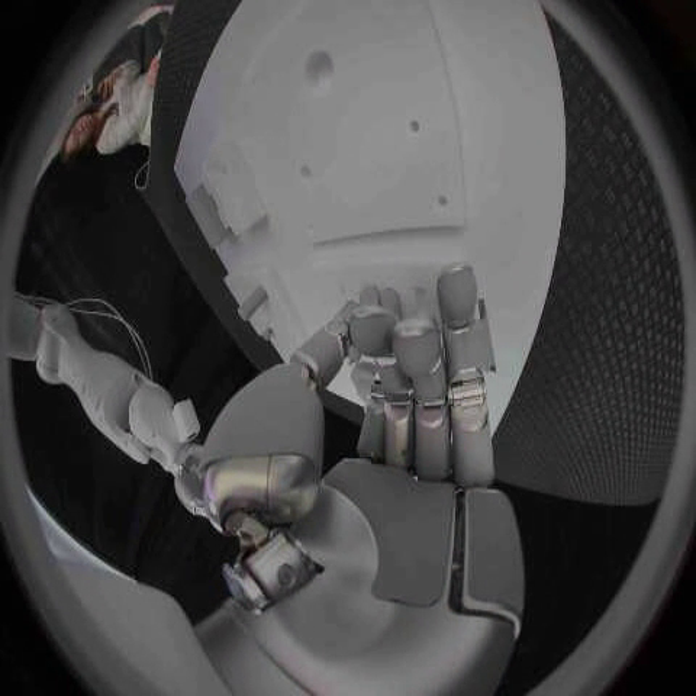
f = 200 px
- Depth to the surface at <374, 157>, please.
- Estimated at 7.8 cm.
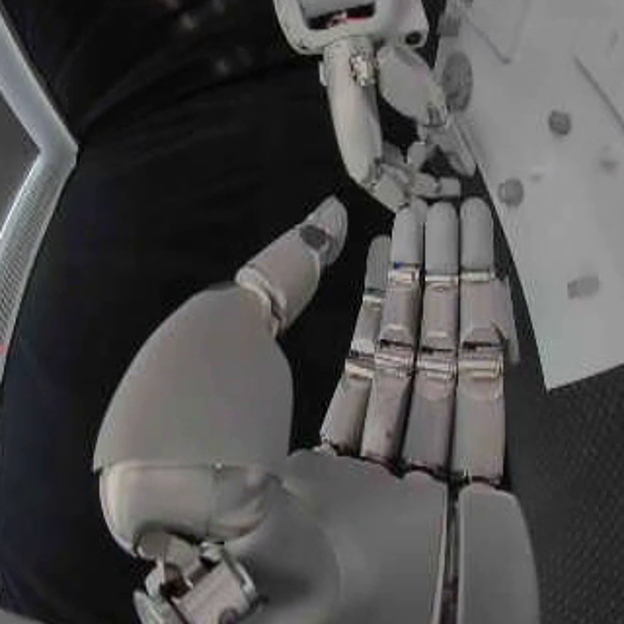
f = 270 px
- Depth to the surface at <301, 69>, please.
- Estimated at 116.4 cm.
